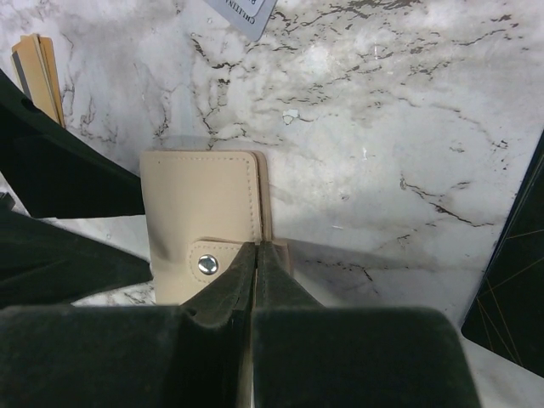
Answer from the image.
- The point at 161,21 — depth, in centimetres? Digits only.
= 16.0
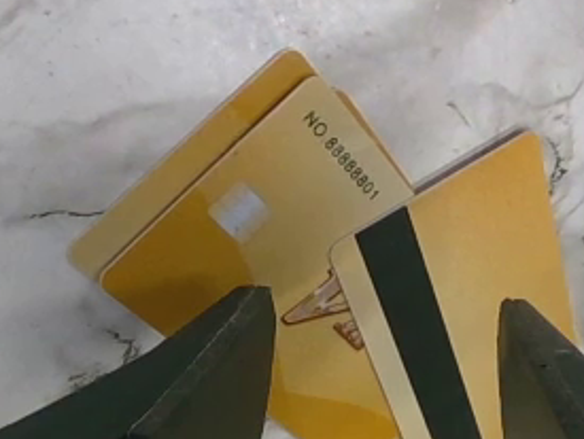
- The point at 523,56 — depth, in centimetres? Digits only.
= 17.2
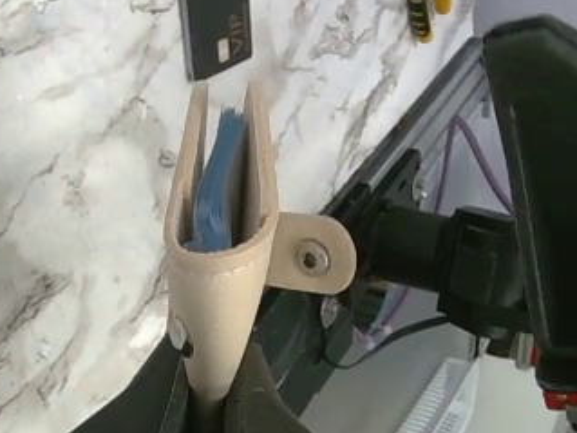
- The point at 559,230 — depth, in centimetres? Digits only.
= 17.3
